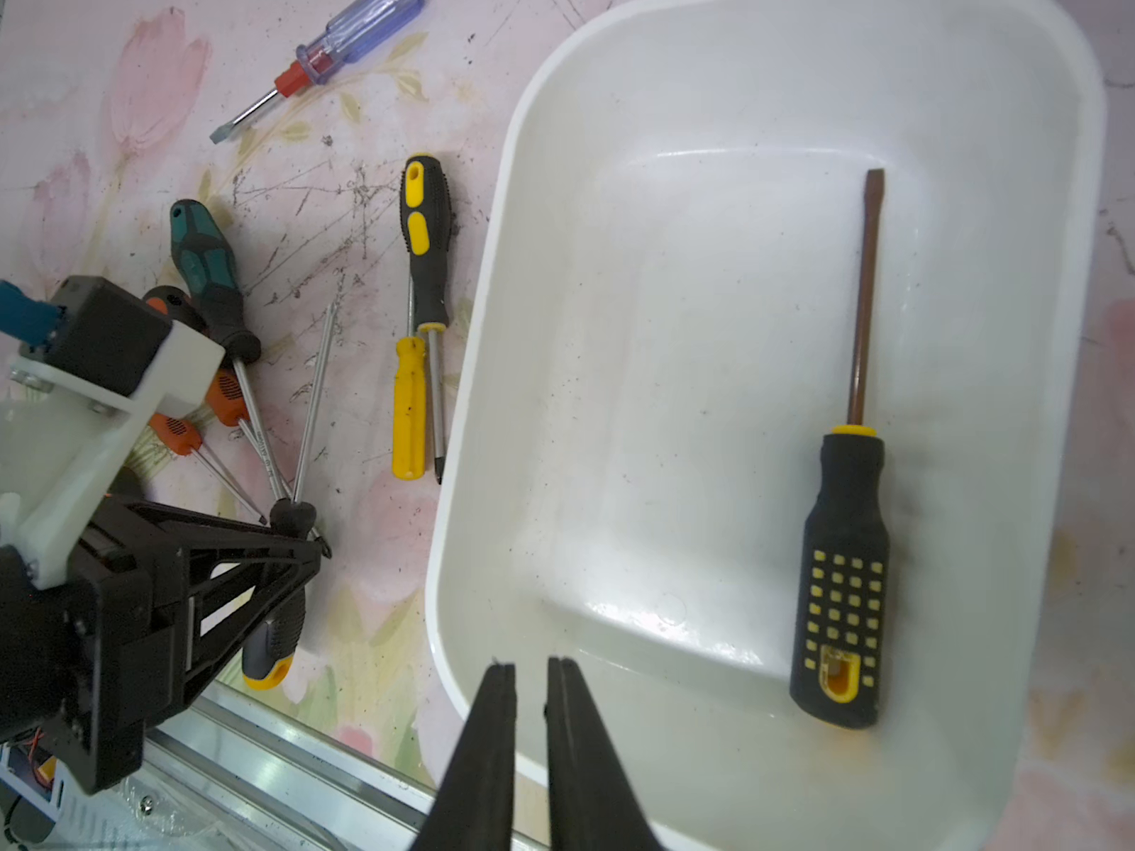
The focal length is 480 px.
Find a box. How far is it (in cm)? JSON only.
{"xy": [674, 426], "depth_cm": 20.8}
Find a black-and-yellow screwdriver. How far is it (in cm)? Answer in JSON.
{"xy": [427, 249], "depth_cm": 24.3}
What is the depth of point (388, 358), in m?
0.269
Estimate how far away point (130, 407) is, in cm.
16.5
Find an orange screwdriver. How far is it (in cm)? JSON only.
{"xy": [175, 434], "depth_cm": 30.2}
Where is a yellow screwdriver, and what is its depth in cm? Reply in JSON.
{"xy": [409, 413], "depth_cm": 24.1}
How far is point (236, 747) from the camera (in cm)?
28.1
